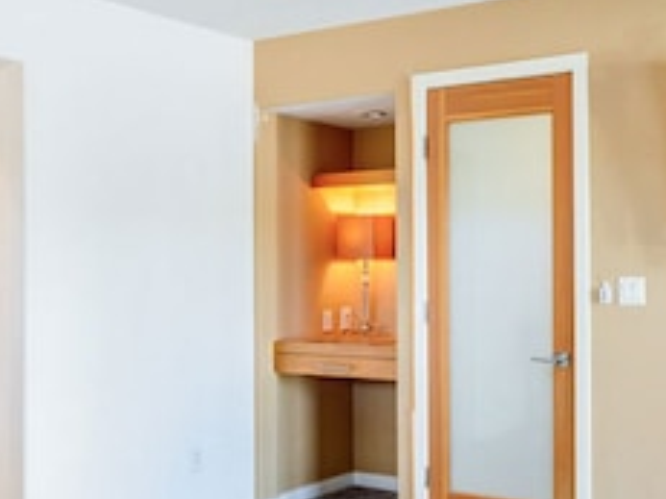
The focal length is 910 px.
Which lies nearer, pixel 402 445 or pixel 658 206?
pixel 658 206

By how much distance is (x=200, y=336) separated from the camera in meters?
4.86

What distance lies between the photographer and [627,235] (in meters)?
3.64

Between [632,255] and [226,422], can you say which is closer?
[632,255]

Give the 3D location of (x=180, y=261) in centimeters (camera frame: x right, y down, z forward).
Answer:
(-71, 6, 478)

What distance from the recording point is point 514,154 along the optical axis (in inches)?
159

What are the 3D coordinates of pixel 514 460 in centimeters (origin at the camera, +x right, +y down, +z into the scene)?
(82, 95, 403)

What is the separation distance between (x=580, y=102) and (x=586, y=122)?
0.09 m

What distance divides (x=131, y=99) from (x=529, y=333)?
2.14m

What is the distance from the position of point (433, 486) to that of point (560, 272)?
1.22 metres

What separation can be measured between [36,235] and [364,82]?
1.62m

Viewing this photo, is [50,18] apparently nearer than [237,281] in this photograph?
Yes

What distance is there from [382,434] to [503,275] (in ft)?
6.14

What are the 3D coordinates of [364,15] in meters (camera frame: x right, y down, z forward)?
(0.17, -1.11, 4.49)

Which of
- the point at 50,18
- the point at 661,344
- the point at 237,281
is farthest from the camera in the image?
the point at 237,281

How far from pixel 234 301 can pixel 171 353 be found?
0.48 m

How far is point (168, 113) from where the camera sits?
4.74 m

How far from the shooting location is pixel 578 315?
377 centimetres

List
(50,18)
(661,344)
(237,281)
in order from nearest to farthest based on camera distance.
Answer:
1. (661,344)
2. (50,18)
3. (237,281)

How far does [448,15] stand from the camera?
424 centimetres

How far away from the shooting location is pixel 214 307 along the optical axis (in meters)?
4.94

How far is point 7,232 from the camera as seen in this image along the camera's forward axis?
4237 millimetres

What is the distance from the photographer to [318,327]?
5.50 m
